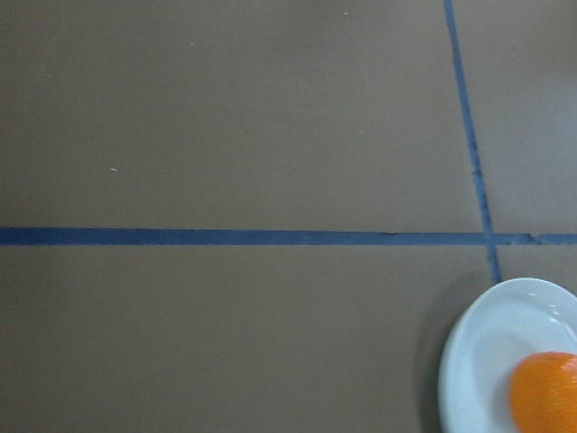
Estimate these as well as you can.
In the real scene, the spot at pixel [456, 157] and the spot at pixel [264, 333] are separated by 9 in, point to point.
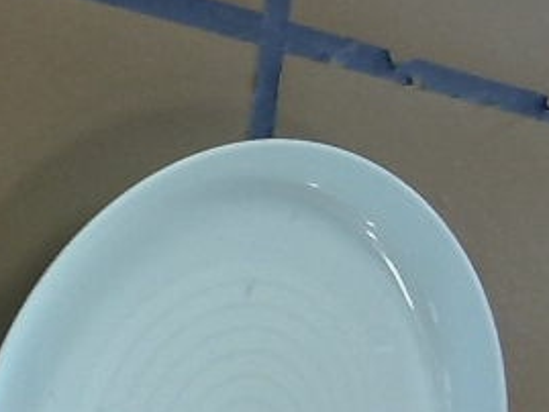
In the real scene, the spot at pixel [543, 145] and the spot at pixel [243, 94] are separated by 5 in, point to point.
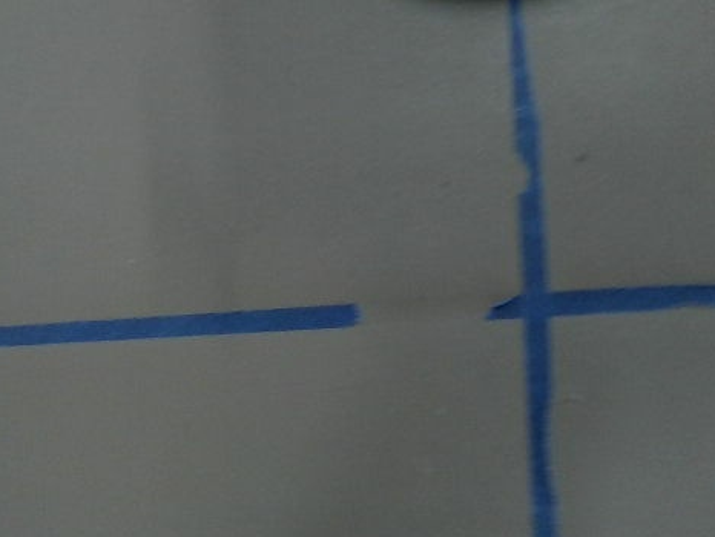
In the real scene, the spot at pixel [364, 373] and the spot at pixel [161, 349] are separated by 4 in, point to point.
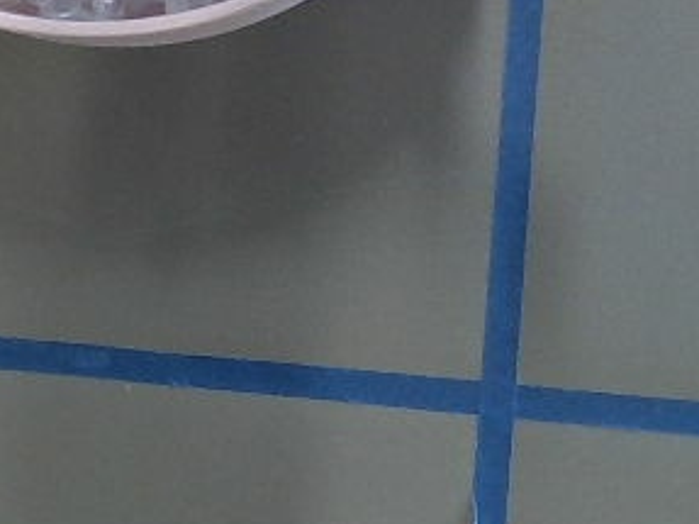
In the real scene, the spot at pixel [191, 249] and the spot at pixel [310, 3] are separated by 3 in, point to point.
